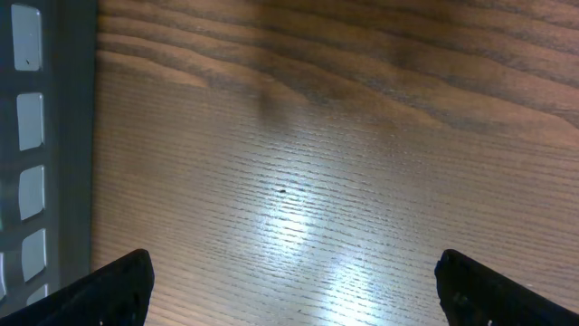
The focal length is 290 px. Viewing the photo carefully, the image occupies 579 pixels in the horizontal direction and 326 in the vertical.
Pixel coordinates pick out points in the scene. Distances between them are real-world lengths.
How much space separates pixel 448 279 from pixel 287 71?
0.414 feet

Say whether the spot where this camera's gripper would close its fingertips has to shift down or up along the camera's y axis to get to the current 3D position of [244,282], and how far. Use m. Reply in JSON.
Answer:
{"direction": "down", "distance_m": 0.047}

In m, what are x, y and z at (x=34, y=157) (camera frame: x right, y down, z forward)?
(-0.134, -0.004, 0.152)

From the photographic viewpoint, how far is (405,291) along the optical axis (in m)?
0.19

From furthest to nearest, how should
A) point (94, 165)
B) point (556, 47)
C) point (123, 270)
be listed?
point (94, 165)
point (556, 47)
point (123, 270)

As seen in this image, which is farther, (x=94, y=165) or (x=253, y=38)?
(x=94, y=165)

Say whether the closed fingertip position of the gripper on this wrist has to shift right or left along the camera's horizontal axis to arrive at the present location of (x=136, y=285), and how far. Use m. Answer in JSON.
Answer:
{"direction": "left", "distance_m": 0.046}

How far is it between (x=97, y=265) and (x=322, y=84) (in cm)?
20.6

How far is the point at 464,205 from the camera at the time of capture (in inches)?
6.64

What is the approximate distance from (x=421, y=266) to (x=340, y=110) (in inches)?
4.29

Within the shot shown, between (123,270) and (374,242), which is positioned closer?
(123,270)

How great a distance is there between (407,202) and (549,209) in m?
0.08

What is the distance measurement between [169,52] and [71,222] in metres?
0.12

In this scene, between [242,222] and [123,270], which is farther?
[242,222]

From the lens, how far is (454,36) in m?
0.15

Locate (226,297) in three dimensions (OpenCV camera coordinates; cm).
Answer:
(-4.5, 9.4, 20.6)

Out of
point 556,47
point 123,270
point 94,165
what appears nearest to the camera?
point 123,270

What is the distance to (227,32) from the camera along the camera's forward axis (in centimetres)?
16.4

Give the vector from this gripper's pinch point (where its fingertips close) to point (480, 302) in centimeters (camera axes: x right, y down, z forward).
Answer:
(4.7, 0.0, -2.5)

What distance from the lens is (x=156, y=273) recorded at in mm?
210

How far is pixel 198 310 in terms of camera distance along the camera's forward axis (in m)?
0.21

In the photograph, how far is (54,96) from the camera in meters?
0.16

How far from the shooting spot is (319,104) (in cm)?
16.7

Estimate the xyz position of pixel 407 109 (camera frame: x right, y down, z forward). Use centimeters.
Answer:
(6.4, -3.0, 16.1)

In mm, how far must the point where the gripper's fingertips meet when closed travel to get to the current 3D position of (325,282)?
110

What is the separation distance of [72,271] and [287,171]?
0.16m

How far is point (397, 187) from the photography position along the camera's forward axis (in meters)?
0.17
